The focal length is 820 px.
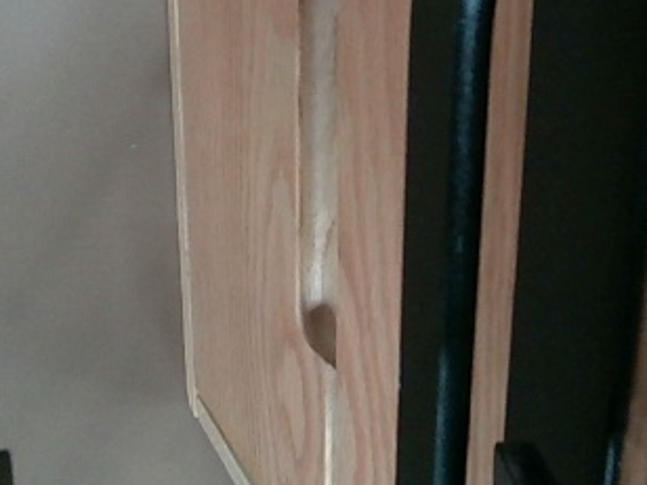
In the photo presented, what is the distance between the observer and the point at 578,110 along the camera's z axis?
0.460 feet

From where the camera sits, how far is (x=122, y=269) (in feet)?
1.28

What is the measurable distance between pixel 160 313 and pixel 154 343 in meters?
0.02

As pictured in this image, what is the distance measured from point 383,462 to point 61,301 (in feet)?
0.66

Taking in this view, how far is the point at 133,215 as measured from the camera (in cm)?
38.3

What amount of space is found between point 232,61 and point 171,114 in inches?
3.45

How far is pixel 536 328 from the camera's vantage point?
6.32 inches

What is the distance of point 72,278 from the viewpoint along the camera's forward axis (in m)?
0.38

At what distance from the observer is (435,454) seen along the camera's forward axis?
14.6cm

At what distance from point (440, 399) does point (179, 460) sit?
0.32 meters

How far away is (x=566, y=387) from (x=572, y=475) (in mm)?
17

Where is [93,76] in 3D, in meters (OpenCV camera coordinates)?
(-0.102, -0.073, 0.353)

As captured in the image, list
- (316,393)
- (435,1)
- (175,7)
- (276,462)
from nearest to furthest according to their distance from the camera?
(435,1)
(316,393)
(276,462)
(175,7)

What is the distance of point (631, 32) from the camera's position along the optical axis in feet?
0.42

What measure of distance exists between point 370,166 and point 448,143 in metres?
0.09

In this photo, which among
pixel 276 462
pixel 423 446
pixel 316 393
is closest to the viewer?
pixel 423 446

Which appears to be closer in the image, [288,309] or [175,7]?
[288,309]

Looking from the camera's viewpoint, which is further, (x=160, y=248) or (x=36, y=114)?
(x=160, y=248)

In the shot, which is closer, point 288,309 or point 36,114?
point 288,309

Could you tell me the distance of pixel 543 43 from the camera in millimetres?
145

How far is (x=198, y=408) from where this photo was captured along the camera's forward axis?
1.365 feet

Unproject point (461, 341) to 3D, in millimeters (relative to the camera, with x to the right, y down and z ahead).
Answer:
(23, 16, 138)

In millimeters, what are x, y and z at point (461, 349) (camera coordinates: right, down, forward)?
(23, 18, 139)
